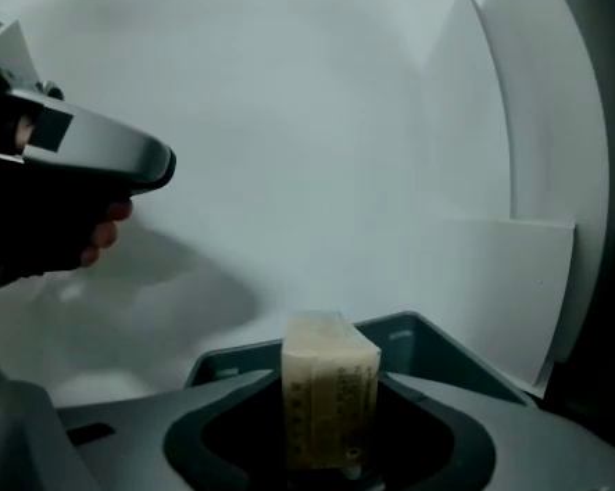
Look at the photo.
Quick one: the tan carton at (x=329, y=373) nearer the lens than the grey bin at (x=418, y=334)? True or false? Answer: True
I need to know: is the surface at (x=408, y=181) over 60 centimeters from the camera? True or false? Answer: False
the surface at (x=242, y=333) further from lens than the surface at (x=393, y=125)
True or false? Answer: False
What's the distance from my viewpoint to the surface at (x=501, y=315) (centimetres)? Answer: 26.2 centimeters
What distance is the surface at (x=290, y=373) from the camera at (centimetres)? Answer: 7.4 centimeters
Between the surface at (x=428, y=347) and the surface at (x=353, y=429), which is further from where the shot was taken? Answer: The surface at (x=428, y=347)
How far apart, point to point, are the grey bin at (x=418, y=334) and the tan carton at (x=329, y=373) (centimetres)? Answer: 20.5 centimeters
